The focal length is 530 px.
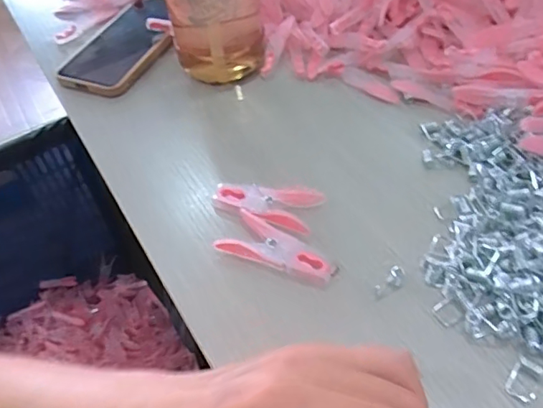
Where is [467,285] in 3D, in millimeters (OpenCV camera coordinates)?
(118, 49, 319)

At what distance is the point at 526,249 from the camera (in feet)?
1.040

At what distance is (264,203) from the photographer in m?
0.372

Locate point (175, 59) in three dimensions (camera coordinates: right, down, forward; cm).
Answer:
(-9.5, -14.2, 51.9)

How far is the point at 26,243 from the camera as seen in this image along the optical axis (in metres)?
1.184

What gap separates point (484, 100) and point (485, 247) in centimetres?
14.2

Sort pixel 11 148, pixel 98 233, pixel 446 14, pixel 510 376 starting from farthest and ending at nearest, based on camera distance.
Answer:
pixel 98 233 > pixel 11 148 > pixel 446 14 > pixel 510 376

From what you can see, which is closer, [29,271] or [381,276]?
[381,276]

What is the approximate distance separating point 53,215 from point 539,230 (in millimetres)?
1053

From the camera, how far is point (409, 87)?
44.3 cm

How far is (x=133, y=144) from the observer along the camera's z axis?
0.480 metres

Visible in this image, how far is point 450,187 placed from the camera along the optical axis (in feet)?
1.231

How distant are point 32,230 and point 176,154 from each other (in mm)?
829

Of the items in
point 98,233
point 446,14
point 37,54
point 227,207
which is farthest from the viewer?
point 98,233

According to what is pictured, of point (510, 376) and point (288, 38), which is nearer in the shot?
point (510, 376)

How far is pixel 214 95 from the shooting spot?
0.483 m

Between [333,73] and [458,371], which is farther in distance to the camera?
[333,73]

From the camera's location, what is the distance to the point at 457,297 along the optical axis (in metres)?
0.317

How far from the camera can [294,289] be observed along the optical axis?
342 millimetres

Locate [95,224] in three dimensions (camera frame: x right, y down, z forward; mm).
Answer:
(-407, 47, 1220)

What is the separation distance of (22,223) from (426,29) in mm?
977

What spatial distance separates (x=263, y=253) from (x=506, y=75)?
242mm

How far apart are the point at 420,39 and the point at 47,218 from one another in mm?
945
